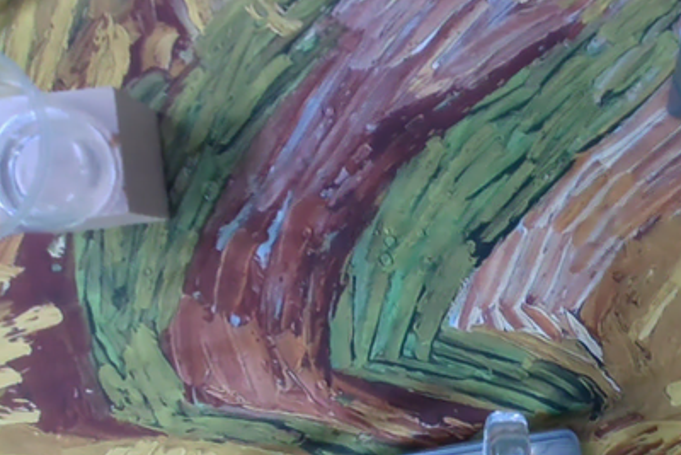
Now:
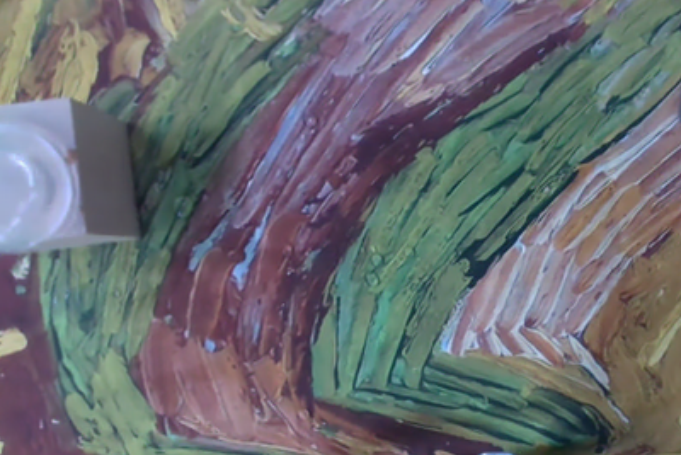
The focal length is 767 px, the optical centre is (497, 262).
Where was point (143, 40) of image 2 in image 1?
[173, 33]
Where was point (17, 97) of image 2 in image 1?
[54, 87]
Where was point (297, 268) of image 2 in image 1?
[316, 249]
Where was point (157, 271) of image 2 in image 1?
[186, 251]
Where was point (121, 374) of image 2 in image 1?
[152, 346]
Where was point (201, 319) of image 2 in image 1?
[227, 295]
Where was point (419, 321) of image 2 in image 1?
[429, 298]
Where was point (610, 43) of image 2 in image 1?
[605, 41]
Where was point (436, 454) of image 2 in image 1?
[445, 420]
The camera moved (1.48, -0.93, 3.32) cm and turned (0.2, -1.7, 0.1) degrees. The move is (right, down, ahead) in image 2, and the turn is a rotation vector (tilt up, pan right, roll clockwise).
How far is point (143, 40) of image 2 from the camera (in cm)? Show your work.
Match in image 1: (173, 33)
Lens distortion: small
Without the rotation = (173, 33) rotated by (-0.2, 1.7, -0.1) degrees = (199, 39)
Shift in x = 199 - 143 = 56 px
Pixels from centre = 199 - 497 = -298 px
Depth = (focal length × move right - pixels from centre × move ahead) / shift = (767 × 1.48 - (-298) × 3.32) / 56 = (1135.16 - (-989.36)) / 56 = 2124.52 / 56 = 37.9 cm
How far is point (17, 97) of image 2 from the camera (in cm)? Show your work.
Match in image 1: (54, 87)
Lens distortion: small
Without the rotation = (54, 87) rotated by (-0.2, 1.7, -0.1) degrees = (84, 93)
Shift in x = 84 - 17 = 67 px
Pixels from centre = 84 - 497 = -413 px
Depth = (focal length × move right - pixels from centre × move ahead) / shift = (767 × 1.48 - (-413) × 3.32) / 67 = (1135.16 - (-1371.16)) / 67 = 2506.32 / 67 = 37.4 cm
